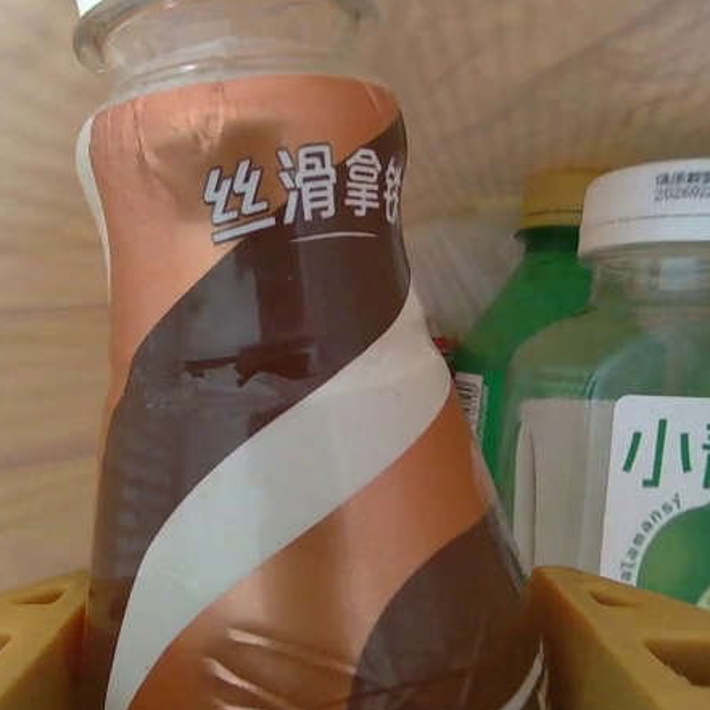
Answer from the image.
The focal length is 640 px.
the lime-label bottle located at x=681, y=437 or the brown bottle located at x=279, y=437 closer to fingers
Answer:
brown bottle
